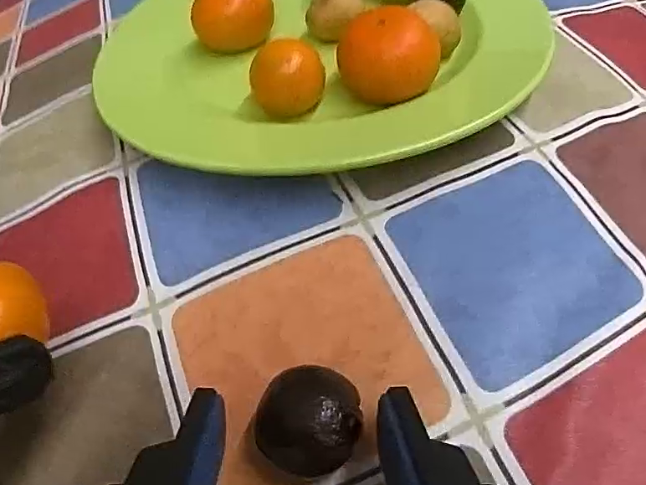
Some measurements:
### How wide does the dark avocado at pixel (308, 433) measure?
Edge to edge, the dark avocado at pixel (308, 433) spans 25 mm.

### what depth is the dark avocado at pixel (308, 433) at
The dark avocado at pixel (308, 433) appears at a camera distance of 114 mm.

